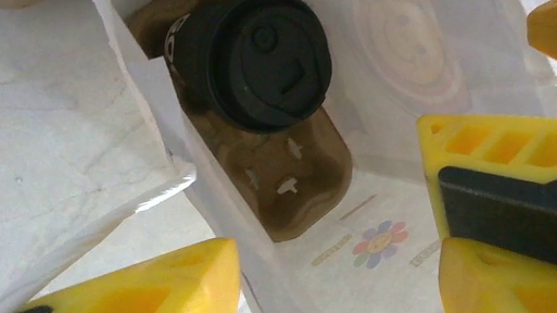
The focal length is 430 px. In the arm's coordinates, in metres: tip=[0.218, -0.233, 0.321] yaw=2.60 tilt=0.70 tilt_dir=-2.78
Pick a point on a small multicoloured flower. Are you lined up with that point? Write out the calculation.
Small multicoloured flower: pixel (381, 239)
Where the gripper would land if lowered vertically: (233, 201)
Error right in the picture ≈ 0.110 m
Error up in the picture ≈ -0.041 m
Picture right, in the arm's axes = (cos(yaw), sin(yaw)) = (cos(2.60), sin(2.60)) = (-0.857, 0.516)
Picture up, in the arm's axes = (-sin(yaw), cos(yaw)) = (-0.516, -0.857)
Move = error right × picture right + error up × picture up = 0.110 × (-0.857, 0.516) + (-0.041) × (-0.516, -0.857) = (-0.073, 0.092) m
Target = tip + move = (0.218, -0.233) + (-0.073, 0.092) = (0.145, -0.141) m
Length of the move = √((-0.073)² + 0.092²) = 0.117 m
Lined up (within 0.02 m)? 0.117 ≥ 0.02, so no
